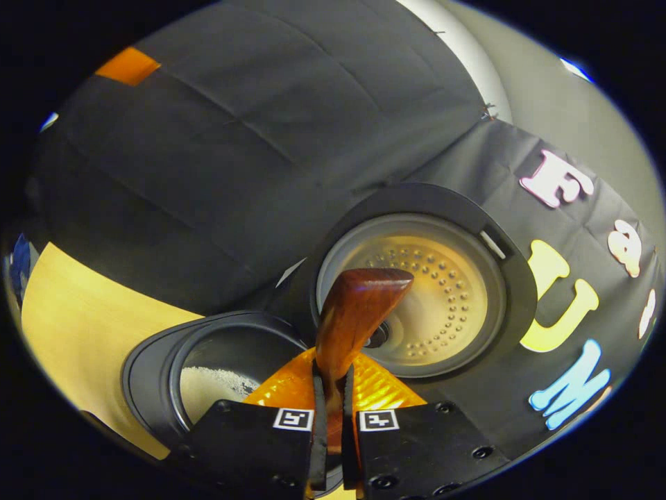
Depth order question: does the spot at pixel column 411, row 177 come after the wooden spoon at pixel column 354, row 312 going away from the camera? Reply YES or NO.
YES
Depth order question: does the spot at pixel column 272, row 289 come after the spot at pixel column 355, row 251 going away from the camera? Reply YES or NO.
YES
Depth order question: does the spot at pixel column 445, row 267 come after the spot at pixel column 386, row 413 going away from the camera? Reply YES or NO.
YES
